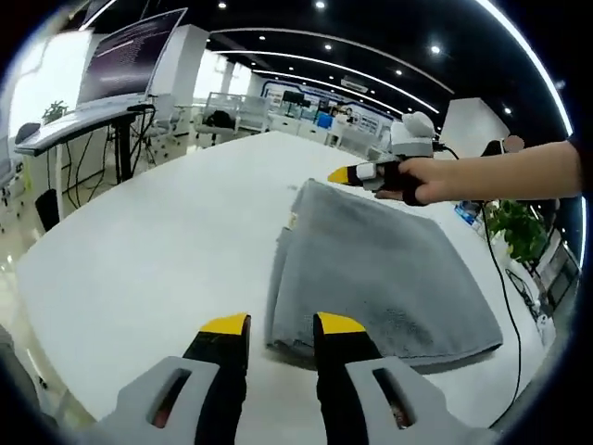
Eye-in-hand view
Quick check: how far is the surface at (318,253) from the surface at (211,107)? Use a full sentence.
=> The estimated distance from the surface at (211,107) to the surface at (318,253) is 2.9 meters.
Quick check: how far is the surface at (261,103) from the surface at (271,185)? Use a full sentence.
=> The estimated distance from the surface at (271,185) to the surface at (261,103) is 2.7 meters.
Quick check: how far is the surface at (263,125) from the surface at (198,354)? Use a full sentence.
=> The estimated distance from the surface at (198,354) to the surface at (263,125) is 2.9 meters.
Find the distance between the surface at (211,107) and the camera. Use a full sentence.
=> Relative to the camera, the surface at (211,107) sits at a depth of 2.3 meters.
Quick one: depth of the surface at (263,125)? Use a full sentence.
=> The range from the camera to the surface at (263,125) is 2.5 meters.
Which is the more distant of the surface at (318,253) and the surface at (261,103)? Use a full sentence.
=> Between the surface at (318,253) and the surface at (261,103), the one lying at greater depth is the surface at (261,103).
